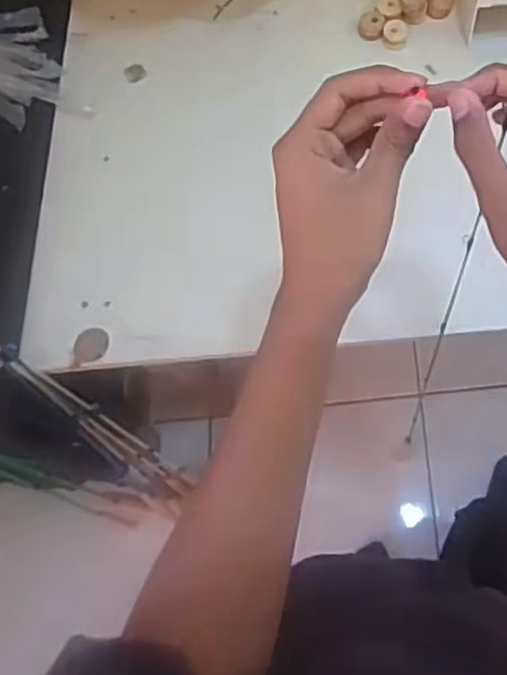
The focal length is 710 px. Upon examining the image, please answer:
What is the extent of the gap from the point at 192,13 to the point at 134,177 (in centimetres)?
23.5

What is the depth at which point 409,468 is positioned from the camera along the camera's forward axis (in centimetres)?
138.3

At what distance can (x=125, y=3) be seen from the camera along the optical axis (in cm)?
88.3

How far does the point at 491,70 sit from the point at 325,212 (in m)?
0.11

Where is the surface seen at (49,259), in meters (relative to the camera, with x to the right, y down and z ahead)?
(-0.210, -0.091, 0.812)

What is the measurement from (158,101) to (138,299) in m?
0.24

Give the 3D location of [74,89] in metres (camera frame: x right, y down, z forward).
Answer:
(-0.212, -0.296, 0.852)

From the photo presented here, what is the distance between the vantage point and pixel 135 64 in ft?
2.80

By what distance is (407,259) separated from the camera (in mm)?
805

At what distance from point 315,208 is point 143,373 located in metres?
0.73

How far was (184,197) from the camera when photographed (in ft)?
2.78

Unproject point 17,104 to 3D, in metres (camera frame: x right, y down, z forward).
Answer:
(-0.267, -0.270, 0.837)

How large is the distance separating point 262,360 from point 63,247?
0.49 m

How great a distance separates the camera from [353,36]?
0.83 metres

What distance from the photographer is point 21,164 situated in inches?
32.89

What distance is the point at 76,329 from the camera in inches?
30.95

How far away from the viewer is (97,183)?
2.724 ft
